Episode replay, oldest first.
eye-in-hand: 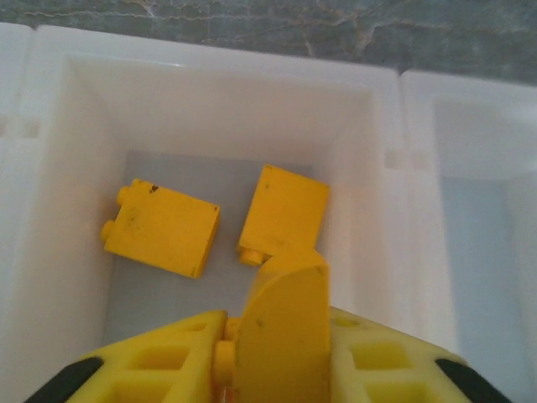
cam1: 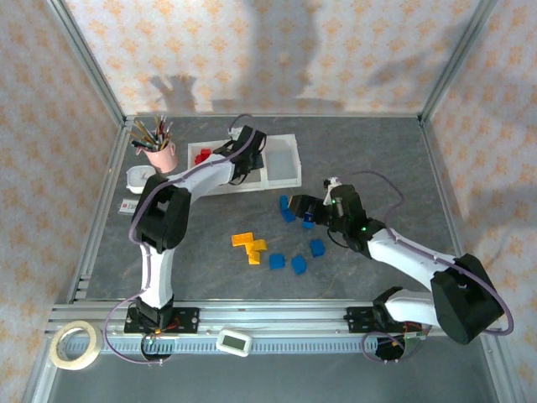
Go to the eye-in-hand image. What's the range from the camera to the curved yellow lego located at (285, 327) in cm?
Around 6.5 centimetres.

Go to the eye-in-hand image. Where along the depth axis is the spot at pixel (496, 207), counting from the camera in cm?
Around 19.6 centimetres.

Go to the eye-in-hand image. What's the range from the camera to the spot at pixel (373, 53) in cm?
Around 21.6 centimetres.

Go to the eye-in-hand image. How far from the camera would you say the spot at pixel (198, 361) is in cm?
Around 6.4 centimetres.

